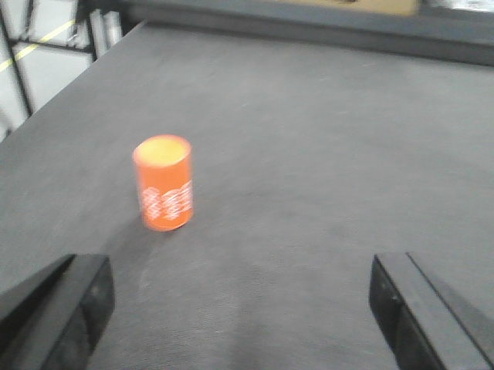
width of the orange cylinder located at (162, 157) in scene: 0.05 meters
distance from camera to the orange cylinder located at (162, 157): 0.32 meters
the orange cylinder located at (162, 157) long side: 0.09 meters
